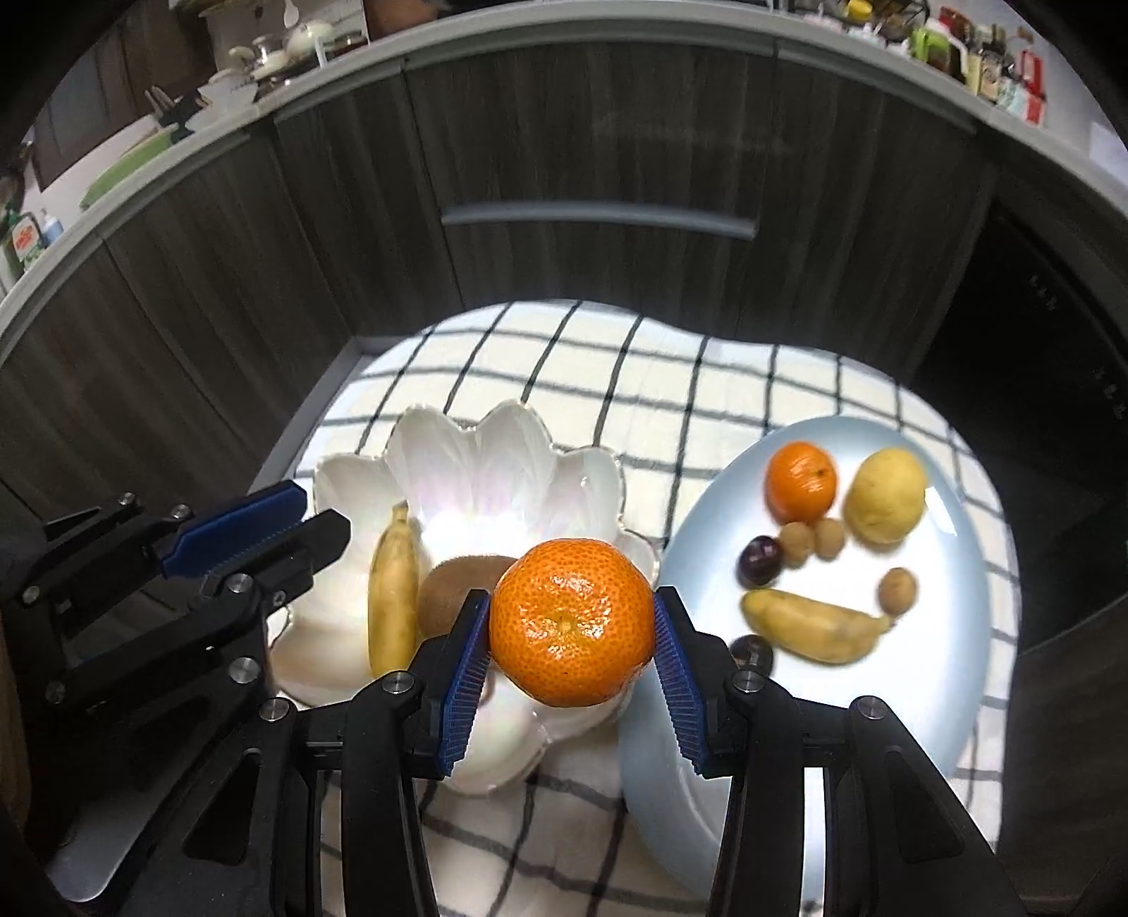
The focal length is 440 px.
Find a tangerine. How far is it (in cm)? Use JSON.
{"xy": [573, 606], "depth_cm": 10.0}
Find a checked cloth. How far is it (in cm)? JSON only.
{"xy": [554, 845], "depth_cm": 16.2}
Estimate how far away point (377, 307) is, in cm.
95.0
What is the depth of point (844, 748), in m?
0.058
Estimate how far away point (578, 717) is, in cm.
16.0
